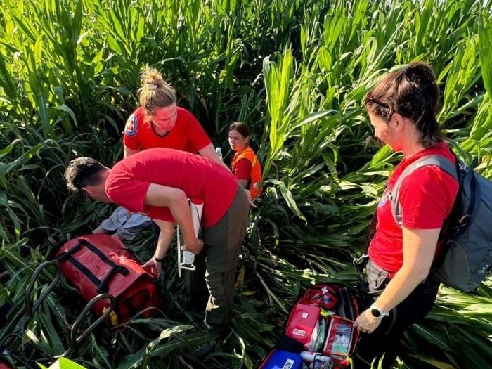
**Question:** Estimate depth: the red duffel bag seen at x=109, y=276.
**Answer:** Approx. 8.1 feet.

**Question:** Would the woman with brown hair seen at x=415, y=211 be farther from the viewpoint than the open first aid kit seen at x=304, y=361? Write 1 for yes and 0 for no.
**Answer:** 0

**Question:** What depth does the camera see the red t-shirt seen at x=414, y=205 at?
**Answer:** Approx. 5.2 feet.

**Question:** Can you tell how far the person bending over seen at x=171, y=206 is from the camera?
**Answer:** Approx. 7.3 feet.

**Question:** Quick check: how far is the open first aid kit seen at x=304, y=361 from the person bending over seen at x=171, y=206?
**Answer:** Approx. 3.2 feet.

